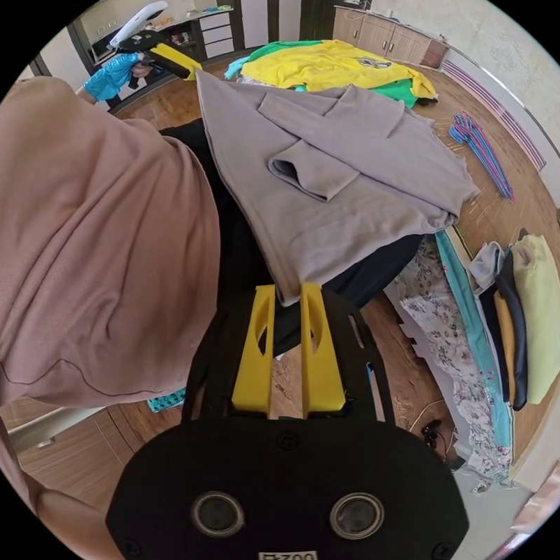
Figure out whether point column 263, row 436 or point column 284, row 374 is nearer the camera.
point column 263, row 436
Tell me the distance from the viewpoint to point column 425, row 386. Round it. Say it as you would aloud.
eighty-nine centimetres
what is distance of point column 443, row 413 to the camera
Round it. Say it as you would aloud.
eighty-three centimetres
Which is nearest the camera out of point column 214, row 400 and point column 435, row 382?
point column 214, row 400
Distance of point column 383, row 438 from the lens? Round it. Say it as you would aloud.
four centimetres
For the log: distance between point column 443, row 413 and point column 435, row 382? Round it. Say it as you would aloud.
twenty-eight centimetres
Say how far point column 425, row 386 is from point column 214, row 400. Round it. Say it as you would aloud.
one hundred thirty-nine centimetres
